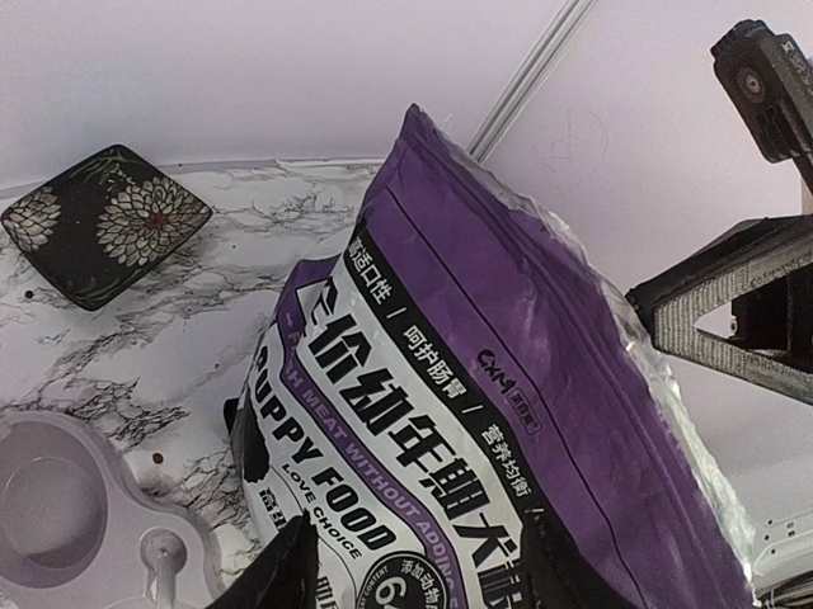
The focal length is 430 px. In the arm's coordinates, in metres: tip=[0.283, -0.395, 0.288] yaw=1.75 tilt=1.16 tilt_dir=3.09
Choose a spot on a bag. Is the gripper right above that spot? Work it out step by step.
Bag: pixel (452, 383)
Where the gripper would land: (265, 572)
Gap right in the image ≈ 0.037 m
Gap up in the image ≈ 0.071 m
Image right, in the arm's axes = (cos(yaw), sin(yaw)) = (cos(1.75), sin(1.75)) = (-0.178, 0.984)
Image up, in the arm's axes = (-sin(yaw), cos(yaw)) = (-0.984, -0.178)
Move = gap right · image right + gap up · image up = 0.037 · (-0.178, 0.984) + 0.071 · (-0.984, -0.178) = (-0.076, 0.024) m
New position = tip + move = (0.283, -0.395) + (-0.076, 0.024) = (0.207, -0.371) m
Distance to move = √((-0.076)² + 0.024²) = 0.080 m
Lined up (within 0.02 m)? 0.080 ≥ 0.02, so no
